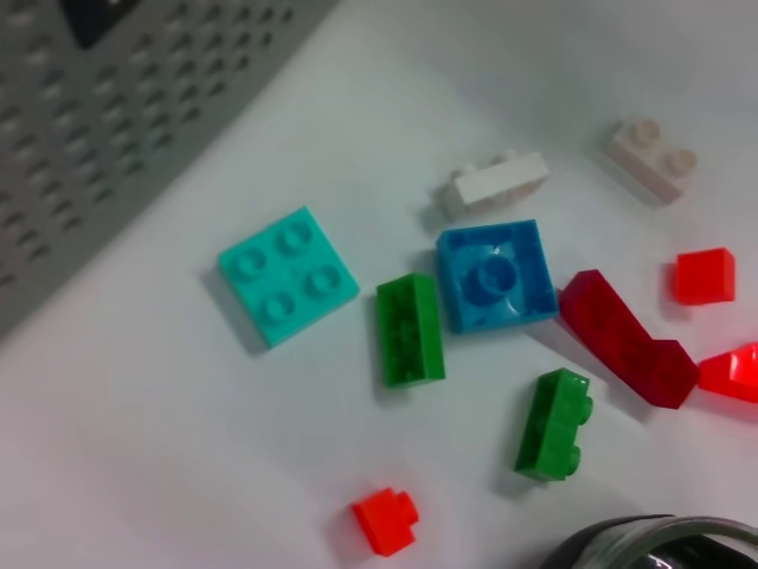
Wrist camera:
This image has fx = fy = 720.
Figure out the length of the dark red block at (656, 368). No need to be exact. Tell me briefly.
0.05 m end to end.
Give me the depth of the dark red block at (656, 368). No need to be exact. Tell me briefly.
Around 0.23 m.
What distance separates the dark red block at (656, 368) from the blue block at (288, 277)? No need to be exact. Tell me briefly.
Around 0.12 m, point to point.
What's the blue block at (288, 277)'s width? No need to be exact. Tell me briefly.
I'd say 0.03 m.
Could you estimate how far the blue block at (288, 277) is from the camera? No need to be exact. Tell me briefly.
It's 0.21 m away.
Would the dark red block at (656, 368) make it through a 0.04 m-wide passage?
Yes.
